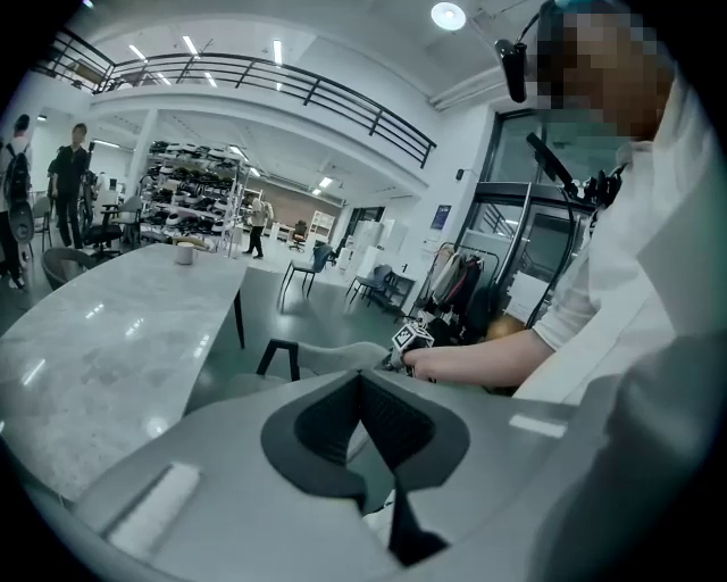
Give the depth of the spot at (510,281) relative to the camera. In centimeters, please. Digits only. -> 176
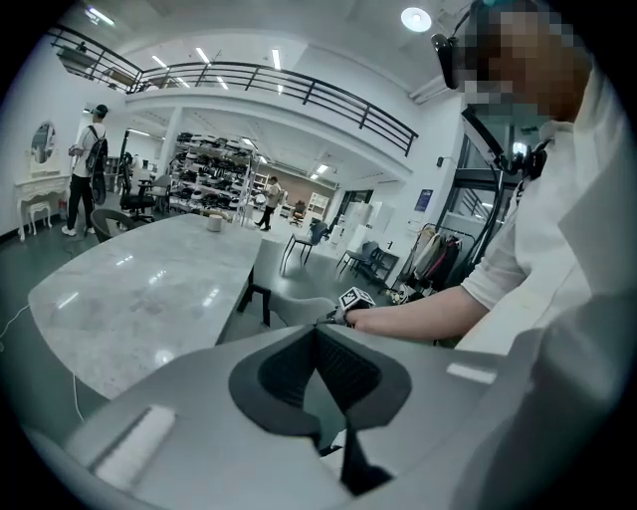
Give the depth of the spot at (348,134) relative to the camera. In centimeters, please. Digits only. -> 236
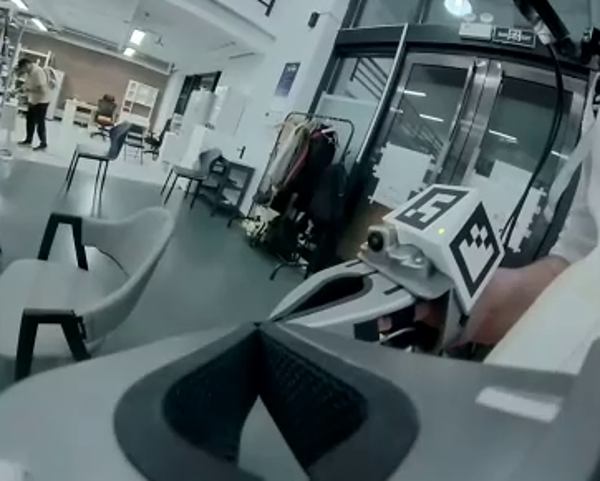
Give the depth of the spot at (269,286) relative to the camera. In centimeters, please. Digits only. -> 210
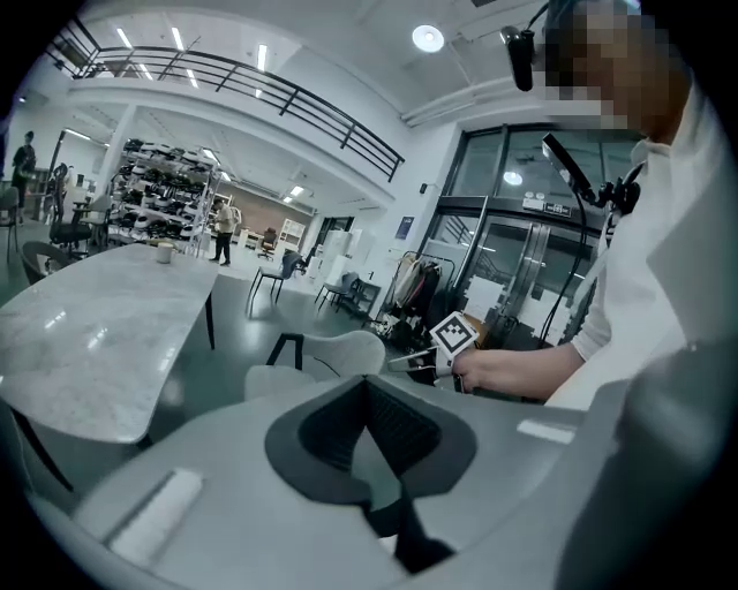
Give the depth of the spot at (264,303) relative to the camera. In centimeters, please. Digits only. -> 228
